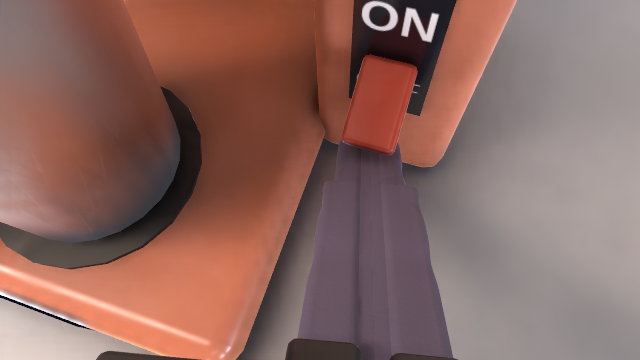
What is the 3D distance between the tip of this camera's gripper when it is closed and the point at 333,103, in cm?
2.9

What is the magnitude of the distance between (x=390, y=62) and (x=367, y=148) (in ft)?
0.093

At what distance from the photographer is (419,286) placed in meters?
0.091

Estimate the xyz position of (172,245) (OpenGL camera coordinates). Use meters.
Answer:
(-0.057, -0.025, -0.172)

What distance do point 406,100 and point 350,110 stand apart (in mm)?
18

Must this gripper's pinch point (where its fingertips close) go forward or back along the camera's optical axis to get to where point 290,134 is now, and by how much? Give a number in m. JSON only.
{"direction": "forward", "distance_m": 0.025}

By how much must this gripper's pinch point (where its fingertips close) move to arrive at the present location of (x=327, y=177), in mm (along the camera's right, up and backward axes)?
(-14, -8, -43)

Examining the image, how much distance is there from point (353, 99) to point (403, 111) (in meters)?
0.016

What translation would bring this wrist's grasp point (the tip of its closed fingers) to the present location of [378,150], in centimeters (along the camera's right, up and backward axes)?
(0.1, 0.0, 2.5)

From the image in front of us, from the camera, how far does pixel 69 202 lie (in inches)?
5.35

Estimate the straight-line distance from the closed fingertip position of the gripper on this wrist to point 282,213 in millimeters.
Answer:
43

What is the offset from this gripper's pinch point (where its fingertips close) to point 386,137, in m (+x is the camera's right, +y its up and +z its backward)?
(0.003, 0.004, 0.026)

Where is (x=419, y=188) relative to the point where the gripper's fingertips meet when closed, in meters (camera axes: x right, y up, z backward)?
(0.028, -0.013, -0.040)

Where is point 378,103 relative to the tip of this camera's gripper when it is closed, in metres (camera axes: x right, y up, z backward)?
(0.001, 0.015, 0.025)

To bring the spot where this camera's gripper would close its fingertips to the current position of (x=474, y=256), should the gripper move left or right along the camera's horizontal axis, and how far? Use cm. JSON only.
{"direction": "right", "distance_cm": 4.9}

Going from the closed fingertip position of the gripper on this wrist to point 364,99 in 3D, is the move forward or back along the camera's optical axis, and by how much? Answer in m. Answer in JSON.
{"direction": "back", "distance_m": 0.025}

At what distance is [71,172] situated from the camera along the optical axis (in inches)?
4.92

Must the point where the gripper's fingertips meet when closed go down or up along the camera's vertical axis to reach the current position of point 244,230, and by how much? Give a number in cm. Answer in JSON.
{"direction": "down", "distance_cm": 2.9}

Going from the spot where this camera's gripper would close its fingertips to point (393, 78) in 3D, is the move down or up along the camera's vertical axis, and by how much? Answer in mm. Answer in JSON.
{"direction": "up", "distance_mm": 23}

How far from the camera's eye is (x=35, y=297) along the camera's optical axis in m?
0.168
